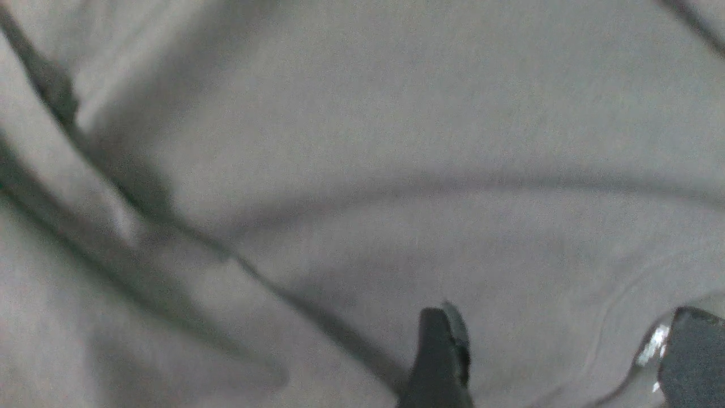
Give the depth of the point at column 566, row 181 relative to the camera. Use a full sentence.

The z-distance from the camera to the point at column 566, row 181 is 20.6 cm.

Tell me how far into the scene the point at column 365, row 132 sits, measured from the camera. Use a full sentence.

The z-distance from the camera to the point at column 365, row 132 is 20.1 cm.

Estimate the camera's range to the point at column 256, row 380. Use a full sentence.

The z-distance from the camera to the point at column 256, row 380 is 21.7 cm.

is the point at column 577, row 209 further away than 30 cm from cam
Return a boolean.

false

